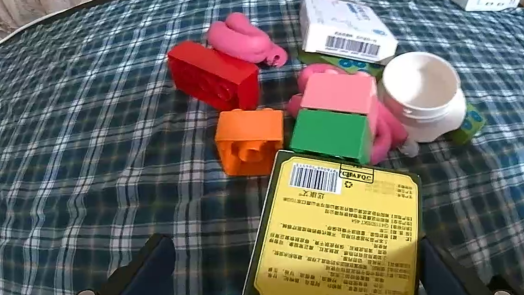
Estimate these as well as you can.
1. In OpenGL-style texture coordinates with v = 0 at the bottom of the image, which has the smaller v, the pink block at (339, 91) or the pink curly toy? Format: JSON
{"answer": "the pink block"}
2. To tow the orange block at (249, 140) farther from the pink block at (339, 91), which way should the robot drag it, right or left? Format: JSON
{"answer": "left"}
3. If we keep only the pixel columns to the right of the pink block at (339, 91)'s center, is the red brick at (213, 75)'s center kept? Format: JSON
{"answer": "no"}
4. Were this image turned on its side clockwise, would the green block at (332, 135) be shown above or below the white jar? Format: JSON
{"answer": "above"}
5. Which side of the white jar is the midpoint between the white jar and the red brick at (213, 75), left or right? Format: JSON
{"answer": "left"}
